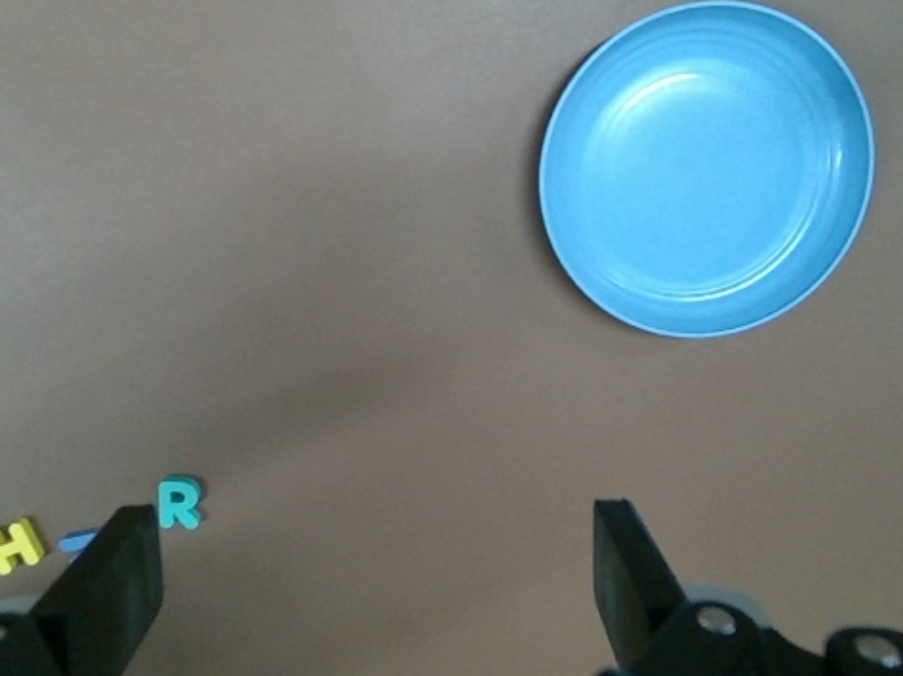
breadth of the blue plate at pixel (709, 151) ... 198 millimeters.
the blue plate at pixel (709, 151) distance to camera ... 448 millimeters.
